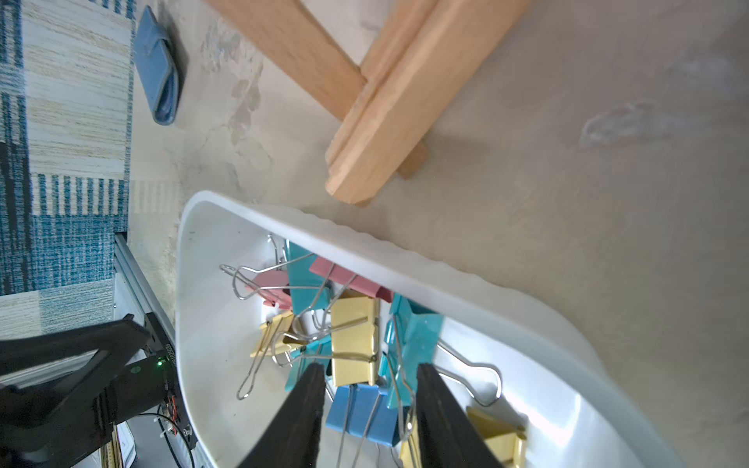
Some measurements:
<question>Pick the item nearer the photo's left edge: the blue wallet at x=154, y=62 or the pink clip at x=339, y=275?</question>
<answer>The blue wallet</answer>
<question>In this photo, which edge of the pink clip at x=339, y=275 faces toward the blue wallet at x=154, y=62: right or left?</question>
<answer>Left</answer>
